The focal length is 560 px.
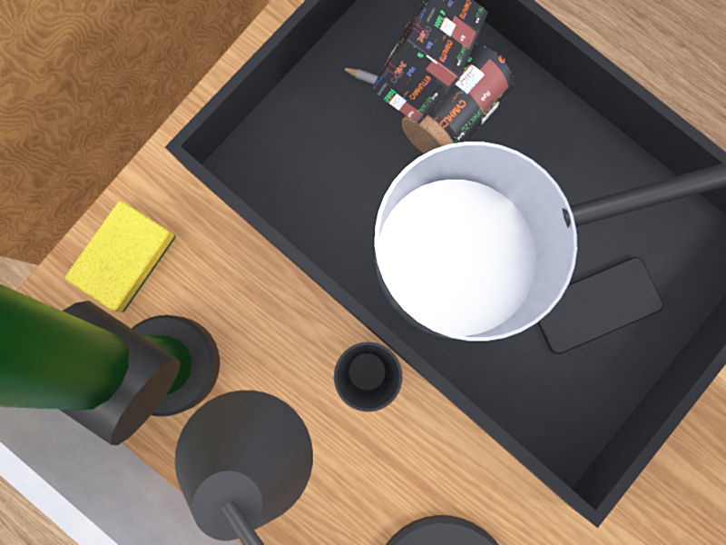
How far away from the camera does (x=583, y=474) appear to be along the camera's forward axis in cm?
63.5

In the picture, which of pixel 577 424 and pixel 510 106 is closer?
pixel 577 424

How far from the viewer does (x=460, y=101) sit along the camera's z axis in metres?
0.61

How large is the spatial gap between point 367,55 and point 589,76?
0.27 meters

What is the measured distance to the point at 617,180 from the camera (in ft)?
2.23

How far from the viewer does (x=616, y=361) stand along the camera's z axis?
2.139ft

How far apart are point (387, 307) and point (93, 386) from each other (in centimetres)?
34.9

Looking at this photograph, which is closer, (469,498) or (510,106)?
(469,498)

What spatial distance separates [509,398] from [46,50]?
0.78 meters

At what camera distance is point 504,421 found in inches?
25.31

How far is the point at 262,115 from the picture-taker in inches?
27.10

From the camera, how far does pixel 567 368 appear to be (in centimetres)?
65.1

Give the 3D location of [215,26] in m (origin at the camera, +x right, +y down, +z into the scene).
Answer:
(-0.287, -0.477, 1.086)

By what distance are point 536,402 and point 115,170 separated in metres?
0.92

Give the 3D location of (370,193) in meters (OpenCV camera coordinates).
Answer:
(0.009, -0.095, 0.676)

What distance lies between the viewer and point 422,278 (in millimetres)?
659

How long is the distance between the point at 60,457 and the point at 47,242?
27.35 inches

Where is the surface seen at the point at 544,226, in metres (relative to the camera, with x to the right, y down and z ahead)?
(0.203, -0.051, 0.623)

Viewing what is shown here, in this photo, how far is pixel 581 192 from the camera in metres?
0.68

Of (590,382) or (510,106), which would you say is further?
(510,106)

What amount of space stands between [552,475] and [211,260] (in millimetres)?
445
